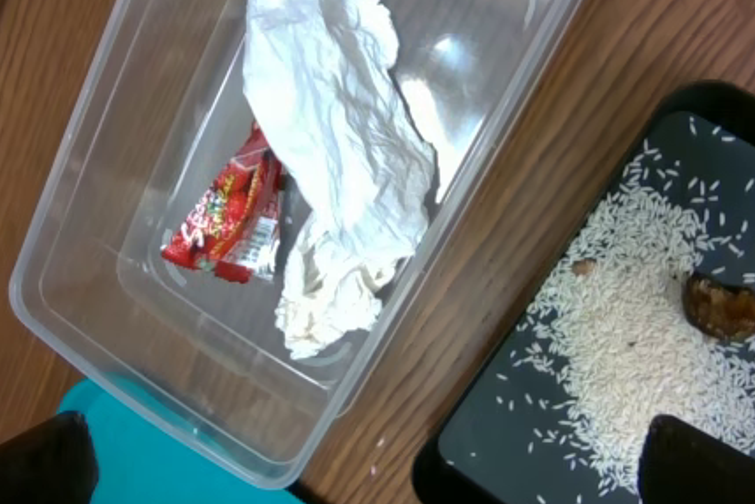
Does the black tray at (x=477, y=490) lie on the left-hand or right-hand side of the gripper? Right, no doubt.
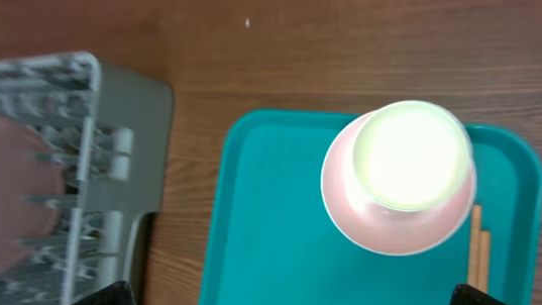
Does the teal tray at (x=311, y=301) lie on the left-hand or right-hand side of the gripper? Right, no doubt.
